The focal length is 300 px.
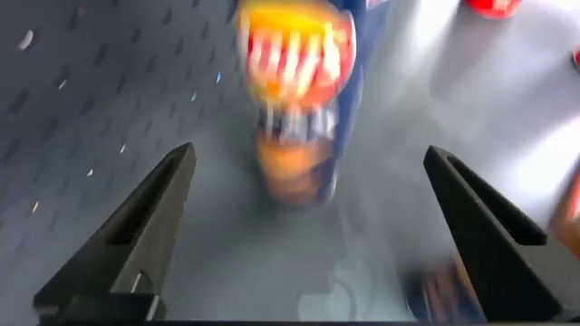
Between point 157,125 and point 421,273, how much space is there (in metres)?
0.254

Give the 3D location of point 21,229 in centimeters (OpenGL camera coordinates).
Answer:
(-20.9, -4.8, -22.6)

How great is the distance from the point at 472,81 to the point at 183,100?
30.0 centimetres

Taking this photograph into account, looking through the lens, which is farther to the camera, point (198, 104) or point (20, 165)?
point (198, 104)

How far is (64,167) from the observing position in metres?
0.225

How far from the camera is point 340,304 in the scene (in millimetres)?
212

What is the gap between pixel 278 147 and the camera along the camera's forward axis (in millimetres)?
167

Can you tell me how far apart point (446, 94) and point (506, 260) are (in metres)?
0.272

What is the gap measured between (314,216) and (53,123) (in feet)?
0.664

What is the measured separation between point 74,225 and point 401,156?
29.0 centimetres

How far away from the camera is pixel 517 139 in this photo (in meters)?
0.280

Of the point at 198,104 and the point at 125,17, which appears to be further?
the point at 198,104

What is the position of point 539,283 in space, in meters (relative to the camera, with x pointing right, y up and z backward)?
(0.057, -0.027, -0.068)

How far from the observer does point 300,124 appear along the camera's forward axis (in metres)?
0.146

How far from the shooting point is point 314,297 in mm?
215

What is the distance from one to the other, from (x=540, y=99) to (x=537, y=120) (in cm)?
3.1

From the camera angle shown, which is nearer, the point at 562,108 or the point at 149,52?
the point at 149,52

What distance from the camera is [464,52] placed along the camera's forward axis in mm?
340

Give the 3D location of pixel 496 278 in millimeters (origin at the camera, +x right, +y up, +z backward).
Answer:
(58, -31, -83)

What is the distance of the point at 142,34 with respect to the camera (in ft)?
0.704

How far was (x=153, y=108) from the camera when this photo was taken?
254 mm
